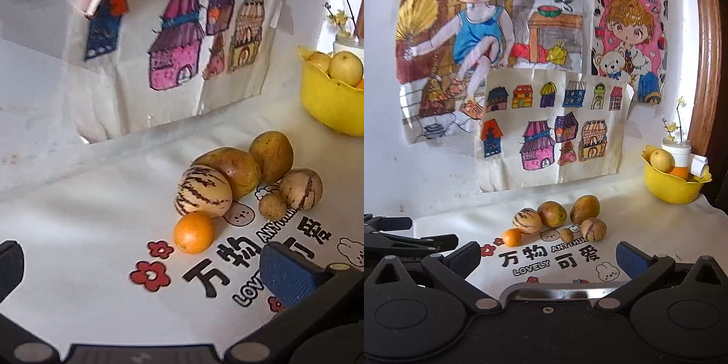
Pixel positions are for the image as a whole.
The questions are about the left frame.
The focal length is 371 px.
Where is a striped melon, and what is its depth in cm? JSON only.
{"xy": [203, 192], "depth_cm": 31.4}
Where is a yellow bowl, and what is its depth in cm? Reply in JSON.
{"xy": [346, 104], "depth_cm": 51.1}
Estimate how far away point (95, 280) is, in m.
0.266
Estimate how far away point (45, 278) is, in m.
0.258
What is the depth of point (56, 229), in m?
0.302
